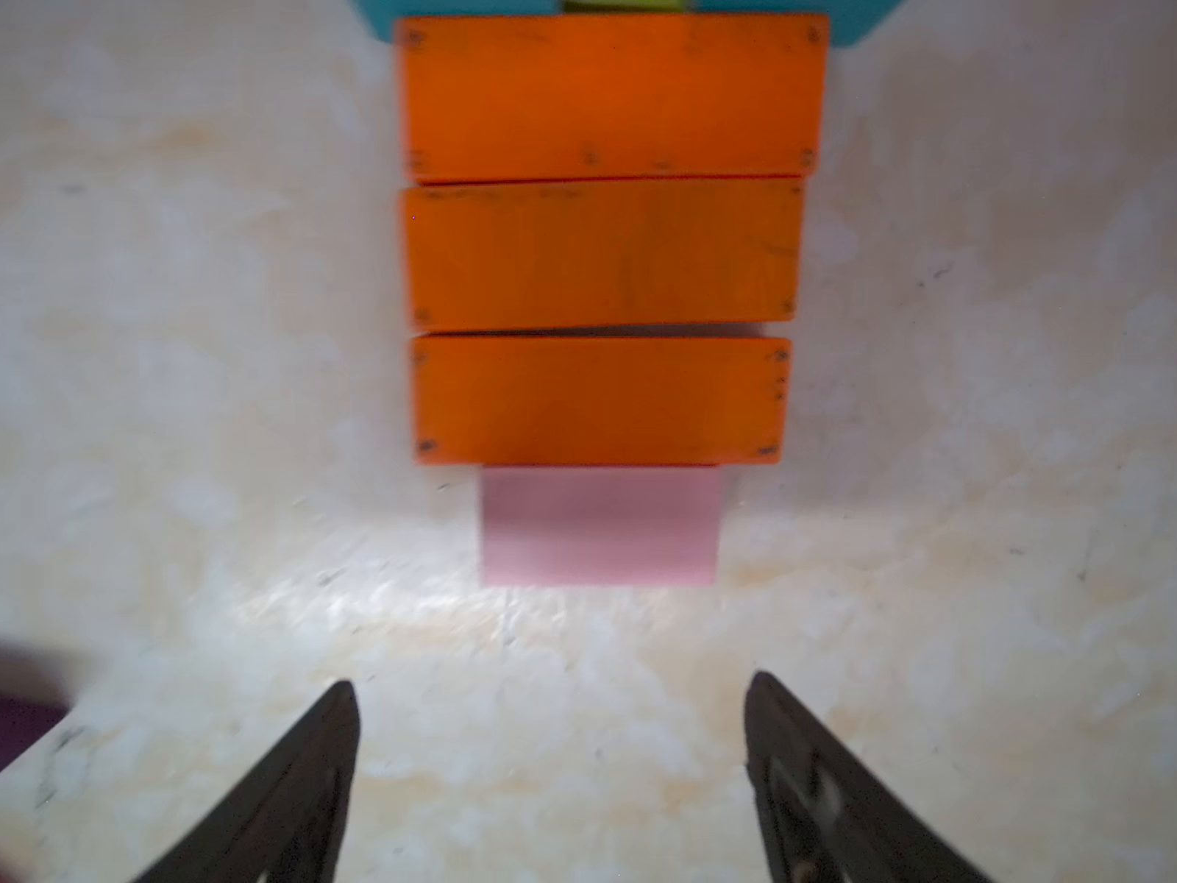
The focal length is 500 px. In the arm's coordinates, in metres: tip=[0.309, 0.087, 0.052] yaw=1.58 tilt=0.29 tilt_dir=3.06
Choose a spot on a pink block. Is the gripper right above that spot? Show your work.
Pink block: at (602, 526)
Spot straight below the gripper: (536, 596)
Offset right in the picture ≈ 0.017 m
Offset up in the picture ≈ 0.023 m
Picture right, in the arm's axes = (cos(yaw), sin(yaw)) = (cos(1.58), sin(1.58)) = (-0.009, 1.000)
Picture up, in the arm's axes = (-sin(yaw), cos(yaw)) = (-1.000, -0.009)
Move = offset right × picture right + offset up × picture up = 0.017 × (-0.009, 1.000) + 0.023 × (-1.000, -0.009) = (-0.023, 0.017) m
Target = tip + move = (0.309, 0.087) + (-0.023, 0.017) = (0.286, 0.104) m
Length of the move = √((-0.023)² + 0.017²) = 0.029 m
Lined up (within 0.02 m)? 0.029 ≥ 0.02, so no
